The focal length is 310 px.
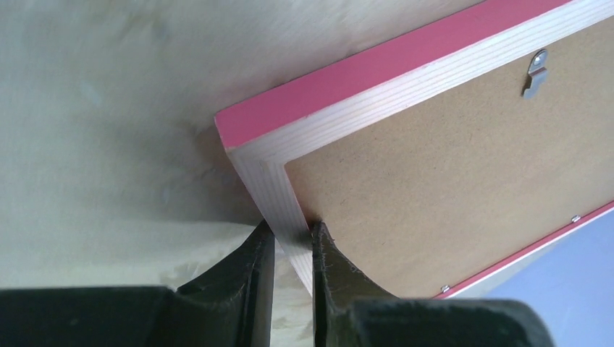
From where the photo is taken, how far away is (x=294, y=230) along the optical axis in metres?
0.135

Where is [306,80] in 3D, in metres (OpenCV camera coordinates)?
(-0.002, -0.031, 0.102)

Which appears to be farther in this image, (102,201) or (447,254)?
(447,254)

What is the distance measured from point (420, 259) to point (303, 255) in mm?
172

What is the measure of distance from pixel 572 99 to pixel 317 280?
0.546 ft

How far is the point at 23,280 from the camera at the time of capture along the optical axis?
11.5 cm

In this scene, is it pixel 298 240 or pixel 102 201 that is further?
pixel 298 240

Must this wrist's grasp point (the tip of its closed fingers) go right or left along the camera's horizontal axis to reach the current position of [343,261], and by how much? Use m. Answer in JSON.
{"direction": "right", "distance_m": 0.018}

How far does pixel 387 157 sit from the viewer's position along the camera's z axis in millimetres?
134

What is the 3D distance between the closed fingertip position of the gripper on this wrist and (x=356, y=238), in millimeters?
44

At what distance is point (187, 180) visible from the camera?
0.114 m

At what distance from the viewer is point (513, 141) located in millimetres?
165

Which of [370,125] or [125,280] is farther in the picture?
[125,280]

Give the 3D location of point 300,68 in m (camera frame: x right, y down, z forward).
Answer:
(-0.004, -0.035, 0.101)

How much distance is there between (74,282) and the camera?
126mm

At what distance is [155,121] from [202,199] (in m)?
0.040

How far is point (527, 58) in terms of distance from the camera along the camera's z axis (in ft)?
0.401

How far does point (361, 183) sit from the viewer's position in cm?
14.0

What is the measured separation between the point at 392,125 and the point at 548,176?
173mm

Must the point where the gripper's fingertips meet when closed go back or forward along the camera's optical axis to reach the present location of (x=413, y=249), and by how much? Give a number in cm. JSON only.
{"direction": "forward", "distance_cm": 7.2}

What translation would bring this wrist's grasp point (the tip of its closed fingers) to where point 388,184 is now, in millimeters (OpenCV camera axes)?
(45, -20, 1)

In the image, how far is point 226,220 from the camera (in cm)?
13.7

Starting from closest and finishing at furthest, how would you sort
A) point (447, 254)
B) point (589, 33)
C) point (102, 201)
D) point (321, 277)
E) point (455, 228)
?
point (321, 277), point (102, 201), point (589, 33), point (455, 228), point (447, 254)

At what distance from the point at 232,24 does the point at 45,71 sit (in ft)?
0.154

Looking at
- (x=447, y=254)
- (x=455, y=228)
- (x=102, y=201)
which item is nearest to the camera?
(x=102, y=201)

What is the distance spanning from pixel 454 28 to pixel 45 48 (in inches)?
4.56

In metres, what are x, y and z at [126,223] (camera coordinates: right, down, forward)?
(-0.070, 0.018, 0.116)
